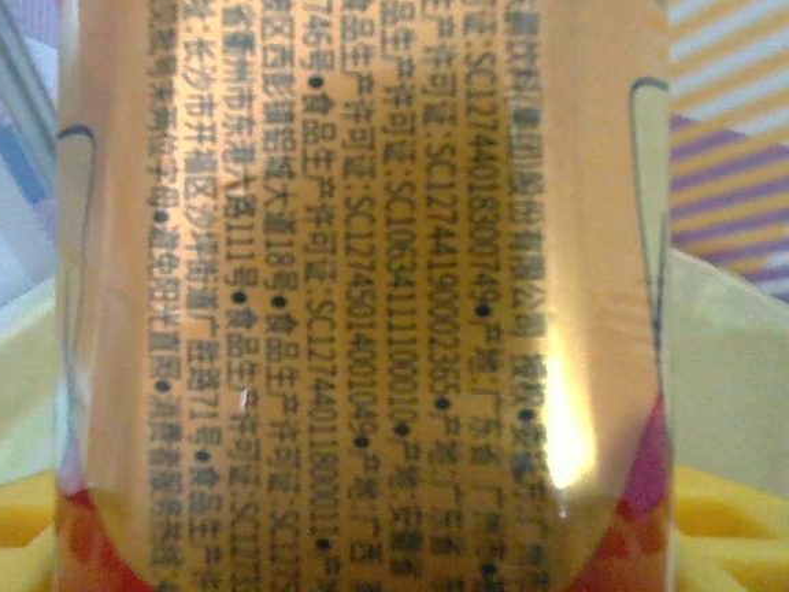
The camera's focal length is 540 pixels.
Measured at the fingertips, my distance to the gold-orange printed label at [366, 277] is 5.1 centimetres.
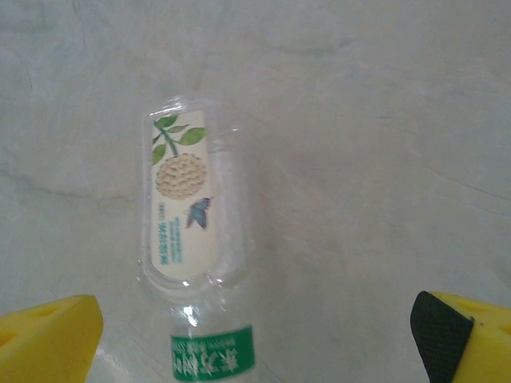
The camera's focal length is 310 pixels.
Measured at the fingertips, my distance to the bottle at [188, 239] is 5.4 centimetres.
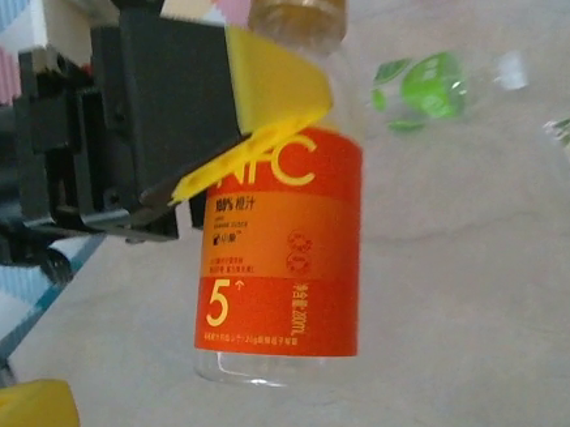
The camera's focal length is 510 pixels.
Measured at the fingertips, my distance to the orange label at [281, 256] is 7.5 centimetres.
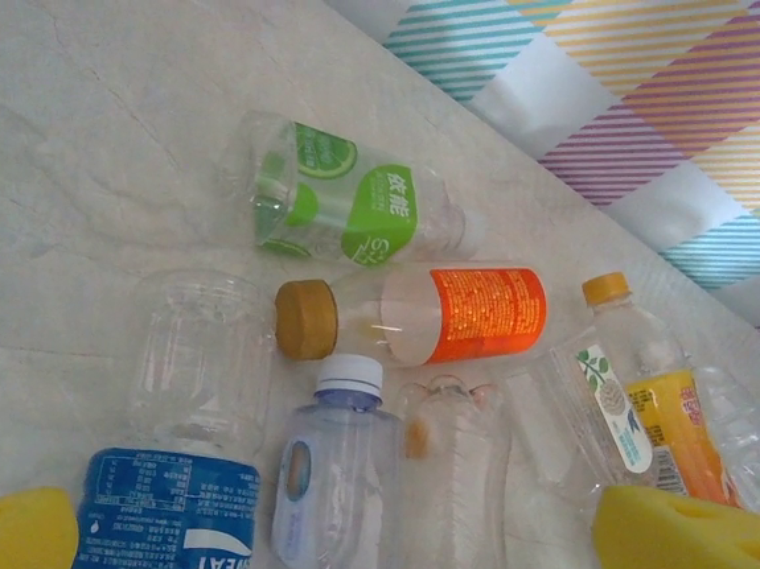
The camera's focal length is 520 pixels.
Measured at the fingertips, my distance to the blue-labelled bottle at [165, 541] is 9.5 centimetres.
